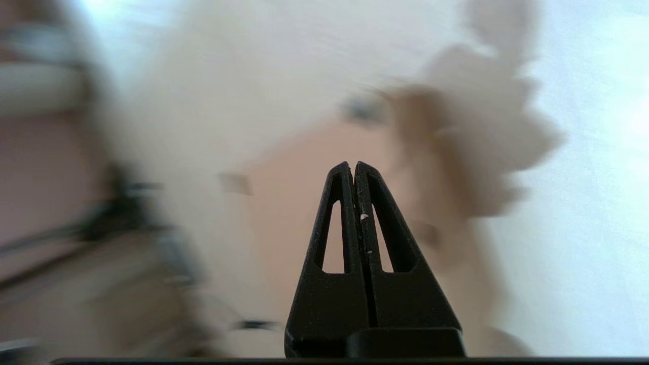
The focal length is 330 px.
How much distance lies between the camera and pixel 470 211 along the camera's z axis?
16.95 inches

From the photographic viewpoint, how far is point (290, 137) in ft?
1.894

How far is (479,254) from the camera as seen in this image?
1.442 feet

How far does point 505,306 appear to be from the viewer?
0.443m

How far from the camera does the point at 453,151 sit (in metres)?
0.420

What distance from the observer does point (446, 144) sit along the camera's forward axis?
421 mm

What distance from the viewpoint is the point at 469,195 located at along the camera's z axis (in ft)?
1.396
